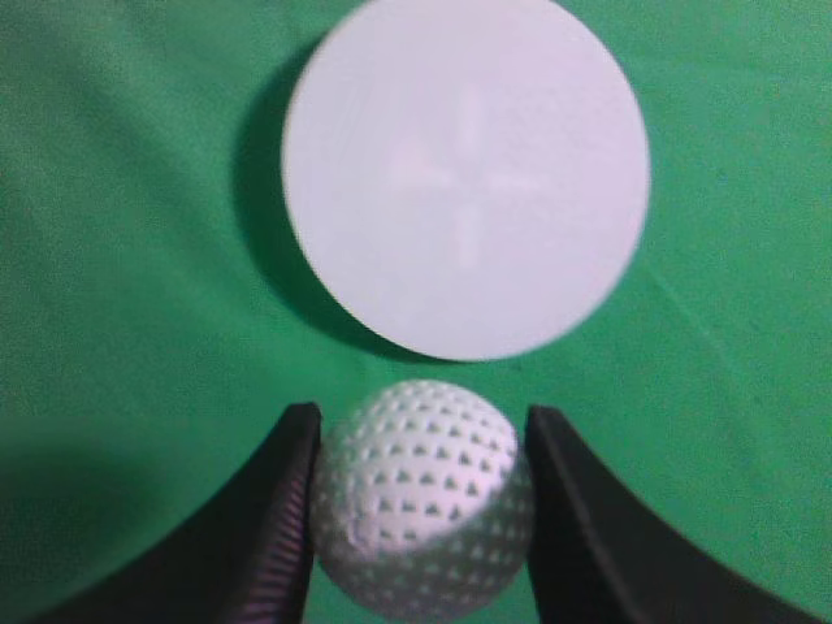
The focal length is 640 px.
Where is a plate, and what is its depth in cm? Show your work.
Position in the image: (466, 174)
Opposite edges: (282, 180), (649, 180)
Span in the image = 649 − 282 = 367 px
Real span ≈ 12.3 cm
Depth = focal length × real span / span in the image = 640 × 12.3 / 367 = 21.4 cm
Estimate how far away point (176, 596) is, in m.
0.06
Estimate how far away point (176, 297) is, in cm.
23.5
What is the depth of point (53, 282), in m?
0.24
